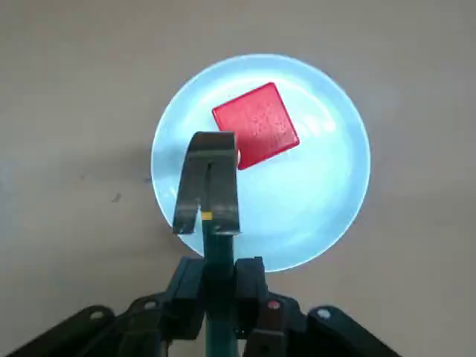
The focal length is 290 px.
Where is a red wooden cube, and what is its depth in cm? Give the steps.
Pixel: (257, 126)
Edge pixels: (242, 95), (270, 157)
Span in the image = √((270 − 242)² + (157 − 95)²) = 68 px
Actual span ≈ 5.0 cm
Distance from the camera = focal length × actual span ÷ span in the image = 290 × 5.0 ÷ 68 = 21.3 cm
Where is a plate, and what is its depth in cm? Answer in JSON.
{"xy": [312, 201], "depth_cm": 26.2}
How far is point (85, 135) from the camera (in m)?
0.262
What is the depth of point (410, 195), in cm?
26.3
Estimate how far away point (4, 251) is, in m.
0.278
